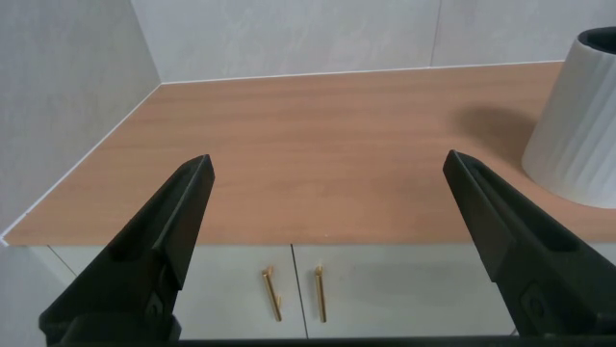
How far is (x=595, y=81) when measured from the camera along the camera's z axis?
37.5 cm

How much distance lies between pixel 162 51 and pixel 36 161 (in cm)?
47.8

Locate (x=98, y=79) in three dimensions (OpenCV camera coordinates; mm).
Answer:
(-470, -218, 690)

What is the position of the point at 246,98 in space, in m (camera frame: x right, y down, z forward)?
(-0.160, -0.203, 0.811)

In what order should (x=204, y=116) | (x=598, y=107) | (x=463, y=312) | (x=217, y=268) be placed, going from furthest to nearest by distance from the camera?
1. (x=204, y=116)
2. (x=463, y=312)
3. (x=217, y=268)
4. (x=598, y=107)

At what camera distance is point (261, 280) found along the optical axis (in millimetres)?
516

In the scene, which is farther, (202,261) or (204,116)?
(204,116)

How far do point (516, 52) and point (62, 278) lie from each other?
117.6 centimetres

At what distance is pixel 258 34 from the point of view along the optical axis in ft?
2.77

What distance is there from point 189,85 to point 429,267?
80.2 centimetres

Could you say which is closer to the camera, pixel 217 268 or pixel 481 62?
pixel 217 268

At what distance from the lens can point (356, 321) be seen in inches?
24.39

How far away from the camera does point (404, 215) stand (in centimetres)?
45.5

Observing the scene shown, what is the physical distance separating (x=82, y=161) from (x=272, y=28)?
0.56 m

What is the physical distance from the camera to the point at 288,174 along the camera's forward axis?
1.784ft

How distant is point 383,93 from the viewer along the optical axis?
0.80 metres

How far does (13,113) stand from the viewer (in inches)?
19.82

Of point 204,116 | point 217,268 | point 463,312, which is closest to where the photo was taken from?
point 217,268

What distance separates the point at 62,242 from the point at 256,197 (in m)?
0.30

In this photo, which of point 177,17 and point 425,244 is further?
point 177,17

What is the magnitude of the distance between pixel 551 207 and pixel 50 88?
2.852 feet

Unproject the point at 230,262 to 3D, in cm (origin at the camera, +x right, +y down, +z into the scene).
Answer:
(-12.0, 13.2, 47.9)

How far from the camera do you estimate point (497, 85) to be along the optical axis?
2.576 ft
